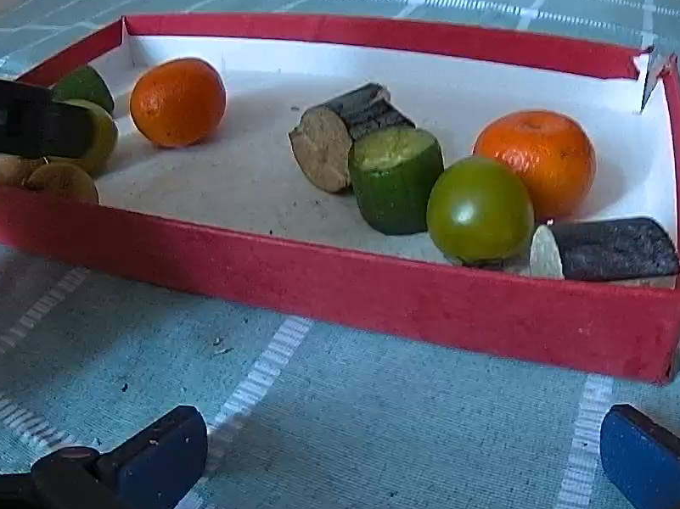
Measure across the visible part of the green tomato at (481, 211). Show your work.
Physical span ~ 3.4 cm
Edges: (426, 208), (534, 215)
Span in pixels = sqrt((534 - 426)**2 + (215 - 208)**2) = 108 px
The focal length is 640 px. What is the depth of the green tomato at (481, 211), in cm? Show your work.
Distance = focal length * physical span / span in pixels = 640 * 3.4 / 108 = 20.1 cm
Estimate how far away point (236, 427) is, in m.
0.157
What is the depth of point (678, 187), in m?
0.209
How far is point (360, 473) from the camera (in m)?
0.148
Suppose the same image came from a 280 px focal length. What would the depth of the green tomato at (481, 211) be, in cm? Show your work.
Distance = focal length * physical span / span in pixels = 280 * 3.4 / 108 = 8.8 cm
